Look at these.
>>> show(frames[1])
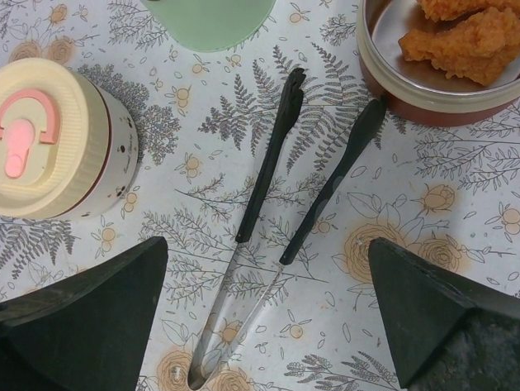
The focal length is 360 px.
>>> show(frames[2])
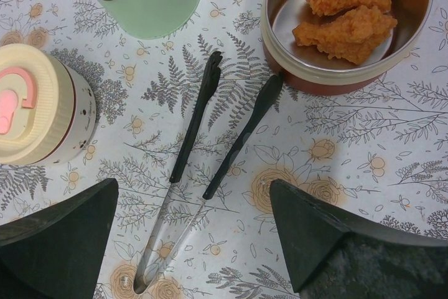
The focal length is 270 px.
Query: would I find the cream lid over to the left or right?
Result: Left
